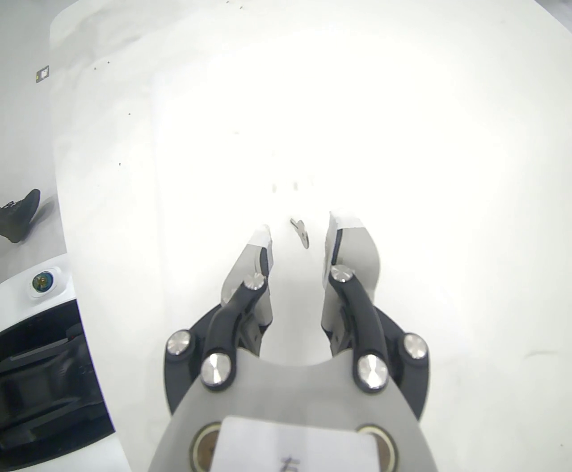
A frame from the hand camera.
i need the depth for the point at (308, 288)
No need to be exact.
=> 15 centimeters.
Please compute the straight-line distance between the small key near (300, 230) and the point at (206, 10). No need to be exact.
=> 29 centimeters.
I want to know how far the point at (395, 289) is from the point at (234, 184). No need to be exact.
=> 14 centimeters.
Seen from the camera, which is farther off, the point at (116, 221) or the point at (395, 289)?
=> The point at (116, 221).
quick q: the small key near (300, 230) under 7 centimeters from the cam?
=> No.
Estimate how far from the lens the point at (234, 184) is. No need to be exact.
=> 17 centimeters.
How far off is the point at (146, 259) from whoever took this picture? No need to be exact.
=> 16 centimeters.
